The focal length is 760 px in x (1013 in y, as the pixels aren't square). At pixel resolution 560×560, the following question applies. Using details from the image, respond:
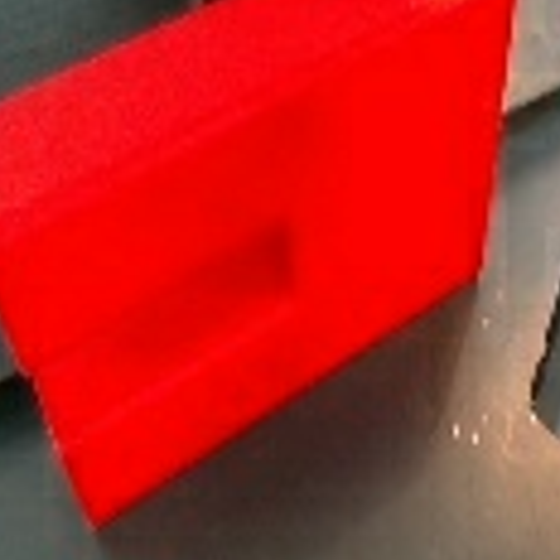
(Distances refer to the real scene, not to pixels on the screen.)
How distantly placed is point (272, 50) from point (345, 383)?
0.209 feet

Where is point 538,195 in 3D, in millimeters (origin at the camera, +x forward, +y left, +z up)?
(196, -68, 17)

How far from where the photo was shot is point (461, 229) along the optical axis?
0.553 ft

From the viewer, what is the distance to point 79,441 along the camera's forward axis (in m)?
0.141

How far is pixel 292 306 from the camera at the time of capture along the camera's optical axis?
0.505ft

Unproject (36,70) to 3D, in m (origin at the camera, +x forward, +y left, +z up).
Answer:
(0.169, 0.052, 0.034)

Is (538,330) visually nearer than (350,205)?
No

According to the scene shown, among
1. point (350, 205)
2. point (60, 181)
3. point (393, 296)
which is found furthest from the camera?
point (393, 296)

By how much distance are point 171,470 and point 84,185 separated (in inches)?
2.31

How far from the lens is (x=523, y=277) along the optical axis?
18.2cm

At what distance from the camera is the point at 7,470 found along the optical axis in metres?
0.166

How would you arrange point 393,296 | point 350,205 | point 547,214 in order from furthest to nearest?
point 547,214 → point 393,296 → point 350,205

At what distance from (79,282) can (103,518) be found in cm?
4.8

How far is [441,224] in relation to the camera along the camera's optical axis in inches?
6.47

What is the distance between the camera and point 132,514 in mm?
157

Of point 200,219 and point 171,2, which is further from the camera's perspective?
point 171,2

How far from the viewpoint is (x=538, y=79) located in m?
0.199

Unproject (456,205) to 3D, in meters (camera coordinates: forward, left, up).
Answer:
(0.163, -0.039, 0.012)

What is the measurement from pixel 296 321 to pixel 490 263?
5.7 centimetres

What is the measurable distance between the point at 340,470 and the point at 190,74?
6.9 centimetres

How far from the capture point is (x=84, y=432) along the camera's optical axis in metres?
0.142

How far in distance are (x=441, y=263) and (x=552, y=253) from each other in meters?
0.034

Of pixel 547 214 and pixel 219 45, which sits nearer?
pixel 219 45
